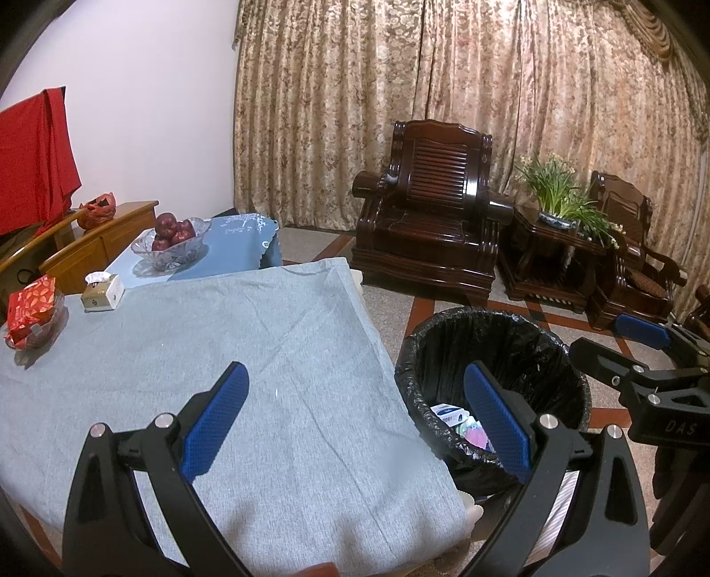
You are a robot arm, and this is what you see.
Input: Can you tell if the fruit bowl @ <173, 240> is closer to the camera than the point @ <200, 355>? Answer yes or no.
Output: No.
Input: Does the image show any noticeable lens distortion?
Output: Yes, the image has a wide-angle appearance with curved, darkened corners.
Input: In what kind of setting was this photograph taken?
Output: It was taken indoors, in a room that resembles a living room.
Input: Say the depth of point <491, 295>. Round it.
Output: Approx. 154 cm.
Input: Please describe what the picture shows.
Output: The picture shows black gripper jaws with blue pads in front of a cloth-covered table and a lined bin, with dark wooden chairs, a potted plant and patterned curtains behind them.
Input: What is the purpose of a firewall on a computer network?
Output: A firewall monitors network traffic and blocks connections that its rules do not permit.
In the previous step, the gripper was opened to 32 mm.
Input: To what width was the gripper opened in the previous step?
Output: 32 mm
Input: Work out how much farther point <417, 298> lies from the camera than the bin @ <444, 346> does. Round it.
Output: Approx. 100 cm.
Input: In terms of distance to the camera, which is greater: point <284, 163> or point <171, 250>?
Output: Point <284, 163>.
